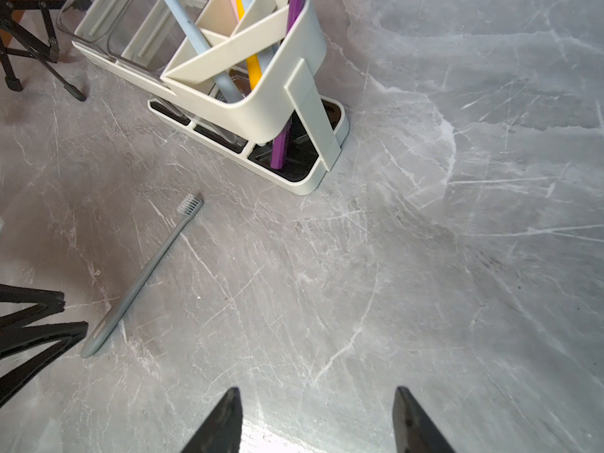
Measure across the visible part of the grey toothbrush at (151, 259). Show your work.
Real span ≈ 18.7 cm
Edge pixels: (82, 357), (196, 197)
Span in the image = √((196 - 82)² + (357 - 197)²) = 196 px
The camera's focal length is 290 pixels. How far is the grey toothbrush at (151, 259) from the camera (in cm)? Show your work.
Depth = focal length × real span / span in the image = 290 × 18.7 / 196 = 27.7 cm
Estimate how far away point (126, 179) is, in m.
0.333
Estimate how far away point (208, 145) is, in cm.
30.1
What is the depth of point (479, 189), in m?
0.217
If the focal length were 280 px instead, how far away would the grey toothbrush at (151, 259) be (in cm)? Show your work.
Depth = focal length × real span / span in the image = 280 × 18.7 / 196 = 26.7 cm
